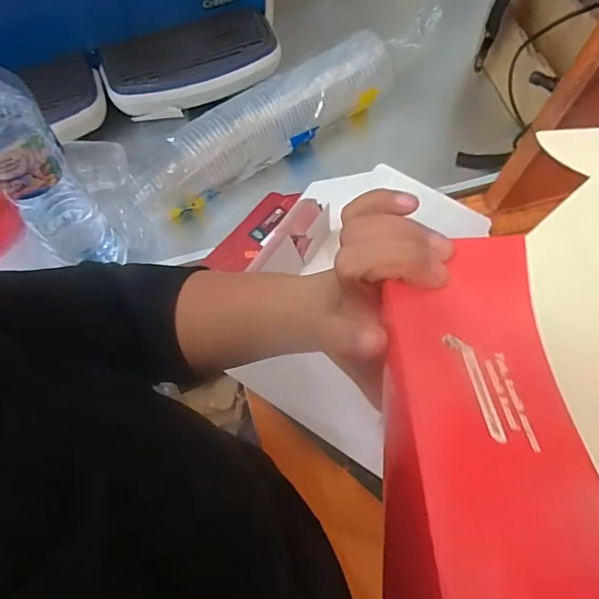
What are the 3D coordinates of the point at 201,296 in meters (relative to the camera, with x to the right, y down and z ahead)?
(-0.075, -0.002, 0.358)

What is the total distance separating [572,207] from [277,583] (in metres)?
0.37

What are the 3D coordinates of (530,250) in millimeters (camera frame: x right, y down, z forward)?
(99, -21, 218)

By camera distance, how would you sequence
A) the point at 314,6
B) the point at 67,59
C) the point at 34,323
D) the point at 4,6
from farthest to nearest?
the point at 314,6 > the point at 67,59 > the point at 4,6 > the point at 34,323

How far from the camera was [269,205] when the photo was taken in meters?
0.67

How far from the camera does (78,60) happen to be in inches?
27.88

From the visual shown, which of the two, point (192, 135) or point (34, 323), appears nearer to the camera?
point (34, 323)

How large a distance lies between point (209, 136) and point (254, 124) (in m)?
0.07

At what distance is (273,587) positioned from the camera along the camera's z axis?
0.40 meters

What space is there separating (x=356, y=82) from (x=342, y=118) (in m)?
0.05

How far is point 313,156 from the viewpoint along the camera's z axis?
0.73 meters

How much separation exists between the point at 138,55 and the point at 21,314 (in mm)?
544

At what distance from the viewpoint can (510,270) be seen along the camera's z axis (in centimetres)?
21.4

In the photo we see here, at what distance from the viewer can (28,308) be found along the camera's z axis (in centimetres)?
34.1

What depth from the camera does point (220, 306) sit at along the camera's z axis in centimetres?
35.3

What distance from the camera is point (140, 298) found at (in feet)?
1.26

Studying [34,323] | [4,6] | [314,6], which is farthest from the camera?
[314,6]

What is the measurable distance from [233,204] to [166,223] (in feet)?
0.34

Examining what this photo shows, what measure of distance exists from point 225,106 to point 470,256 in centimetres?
53.6

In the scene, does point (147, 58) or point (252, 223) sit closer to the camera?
point (252, 223)

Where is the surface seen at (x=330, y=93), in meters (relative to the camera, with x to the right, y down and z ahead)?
(0.041, -0.293, 0.705)

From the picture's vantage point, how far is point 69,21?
2.159 ft

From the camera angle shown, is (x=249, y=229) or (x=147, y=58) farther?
(x=147, y=58)
